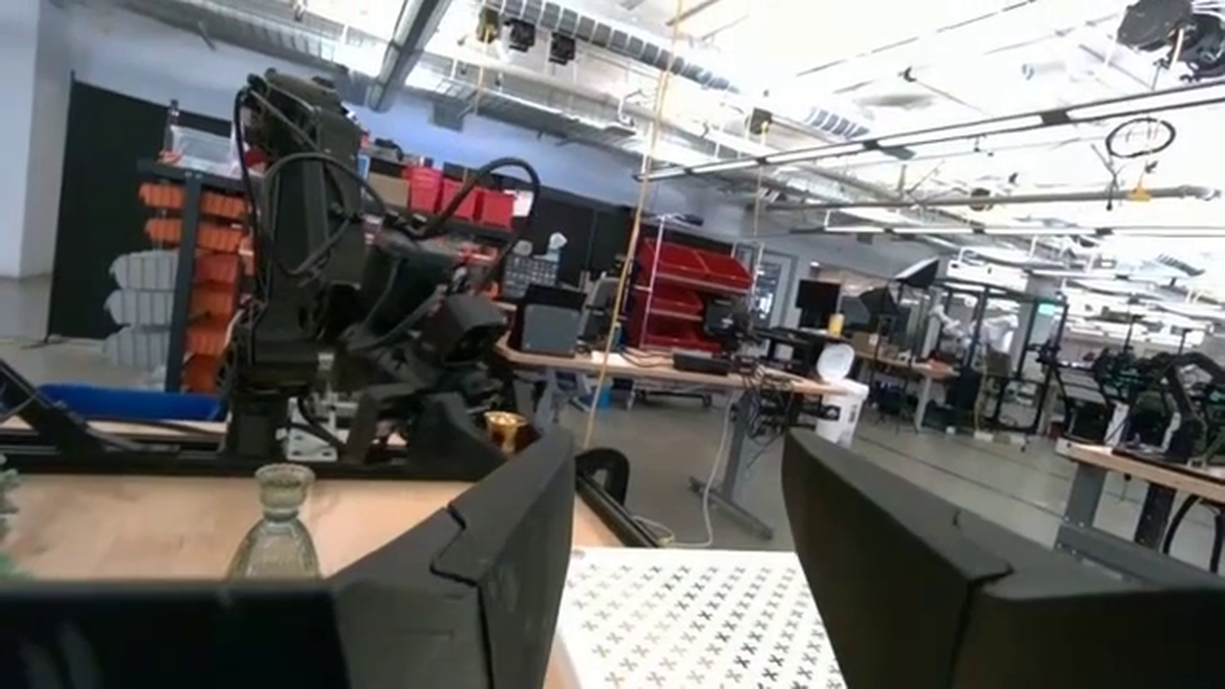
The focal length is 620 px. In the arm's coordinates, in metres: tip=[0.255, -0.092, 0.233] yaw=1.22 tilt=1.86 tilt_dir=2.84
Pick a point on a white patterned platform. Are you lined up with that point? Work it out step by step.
White patterned platform: pixel (682, 619)
Going straight down, the gripper lands: below the image
Gap right in the image ≈ 0.036 m
Gap up in the image ≈ 0.151 m
Image right, in the arm's axes = (cos(yaw), sin(yaw)) = (cos(1.22), sin(1.22)) = (0.344, 0.939)
Image up, in the arm's axes = (-sin(yaw), cos(yaw)) = (-0.939, 0.344)
Move = gap right × image right + gap up × image up = 0.036 × (0.344, 0.939) + 0.151 × (-0.939, 0.344) = (-0.129, 0.086) m
Target = tip + move = (0.255, -0.092) + (-0.129, 0.086) = (0.126, -0.006) m
Length of the move = √((-0.129)² + 0.086²) = 0.155 m
Lined up (within 0.02 m)? 0.155 ≥ 0.02, so no
